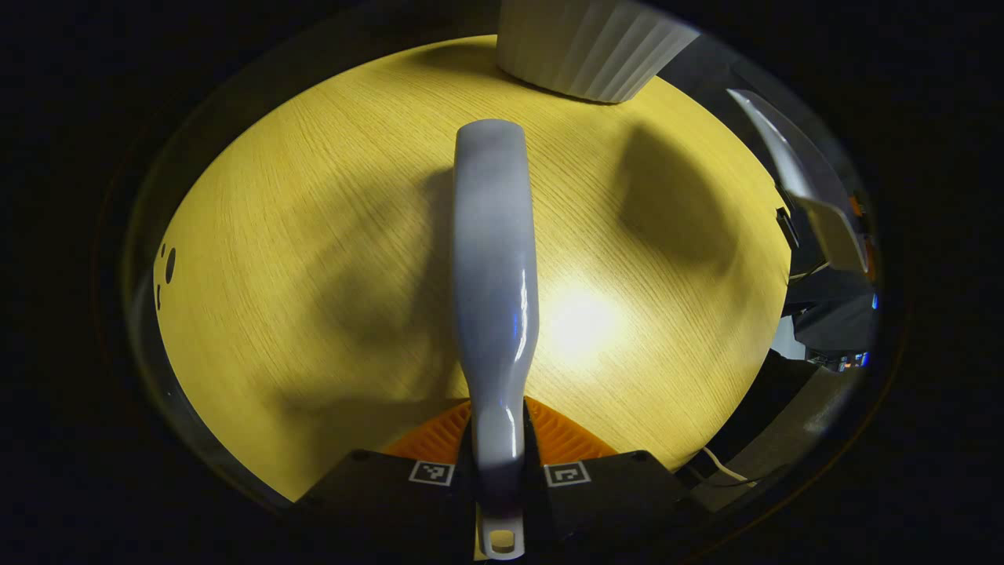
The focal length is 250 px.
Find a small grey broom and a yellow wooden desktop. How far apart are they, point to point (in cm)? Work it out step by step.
Small grey broom: pixel (494, 267), depth ≈ 9.5 cm
Yellow wooden desktop: pixel (298, 260), depth ≈ 12.4 cm
Offset across the image ≈ 13.0 cm
Depth offset = 12.4 - 9.5 = 2.9 cm
Total distance = √(offset across the image² + depth offset²) = √(13.0² + 2.9²) = 13.3 cm
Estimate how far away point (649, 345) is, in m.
0.149
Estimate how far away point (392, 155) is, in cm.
14.0
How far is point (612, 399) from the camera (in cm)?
14.1
